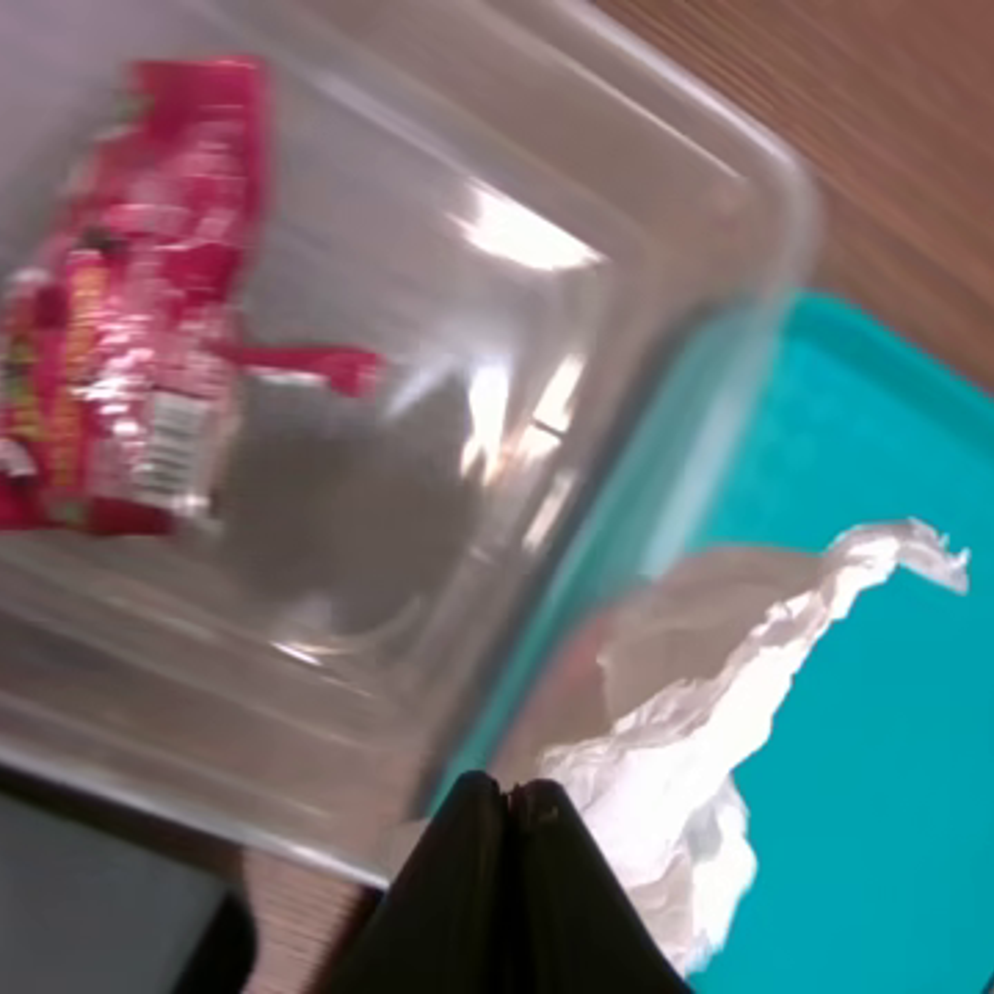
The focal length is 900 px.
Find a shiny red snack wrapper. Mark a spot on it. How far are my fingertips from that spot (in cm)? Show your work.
Where the fingertips would meet: at (502, 817), depth ≈ 9.5 cm
Shiny red snack wrapper: at (117, 360), depth ≈ 23.6 cm
Forward = object depth − fingertip depth = 23.6 − 9.5 = 14.1 cm
Right of the fingertips ≈ -10.3 cm
Down from the fingertips ≈ -7.1 cm
Total distance = √(forward² + right² + down²) = √(14.1² + (-10.3)² + (-7.1)²) = 18.8 cm
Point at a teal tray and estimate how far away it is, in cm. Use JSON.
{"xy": [984, 702], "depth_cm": 34.5}
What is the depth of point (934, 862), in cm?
34.9
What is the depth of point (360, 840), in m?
0.299
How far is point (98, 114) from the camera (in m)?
0.252
